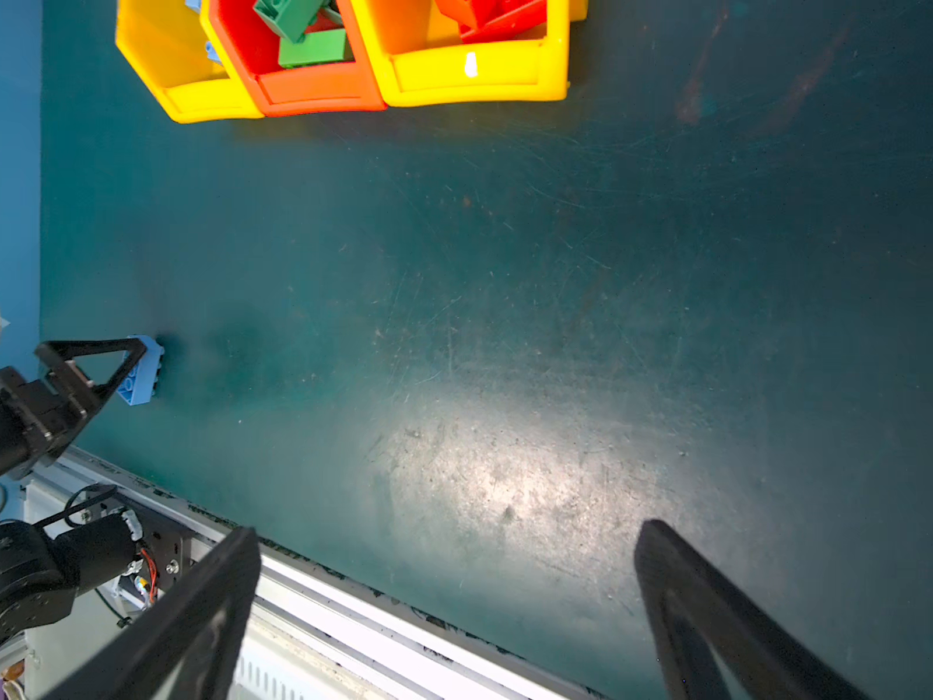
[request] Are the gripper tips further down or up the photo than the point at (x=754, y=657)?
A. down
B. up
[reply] B
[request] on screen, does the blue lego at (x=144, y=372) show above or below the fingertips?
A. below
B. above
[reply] B
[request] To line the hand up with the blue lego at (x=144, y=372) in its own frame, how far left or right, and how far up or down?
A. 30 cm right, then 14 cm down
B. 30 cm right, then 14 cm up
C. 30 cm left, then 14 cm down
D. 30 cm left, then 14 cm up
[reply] C
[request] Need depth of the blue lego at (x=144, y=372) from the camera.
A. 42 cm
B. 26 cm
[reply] A
